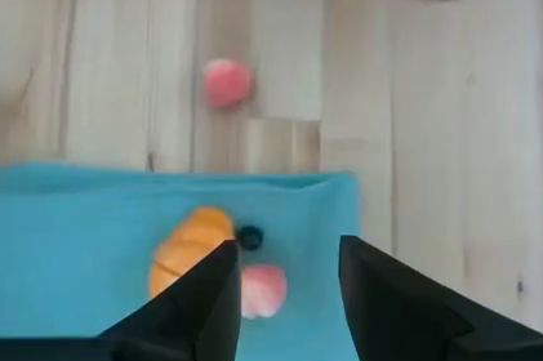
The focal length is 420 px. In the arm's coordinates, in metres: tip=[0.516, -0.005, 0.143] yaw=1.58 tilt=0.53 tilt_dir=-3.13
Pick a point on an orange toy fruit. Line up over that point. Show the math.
Orange toy fruit: pixel (203, 231)
Where the gripper would land: (268, 257)
Offset right in the image ≈ -0.035 m
Offset up in the image ≈ 0.013 m
Image right, in the arm's axes = (cos(yaw), sin(yaw)) = (cos(1.58), sin(1.58)) = (-0.009, 1.000)
Image up, in the arm's axes = (-sin(yaw), cos(yaw)) = (-1.000, -0.009)
Move = offset right × image right + offset up × image up = -0.035 × (-0.009, 1.000) + 0.013 × (-1.000, -0.009) = (-0.013, -0.035) m
Goal = tip + move = (0.516, -0.005) + (-0.013, -0.035) = (0.503, -0.040) m
Length of the move = √((-0.013)² + (-0.035)²) = 0.037 m
Lined up to begin with (within 0.02 m)? 0.037 ≥ 0.02, so no
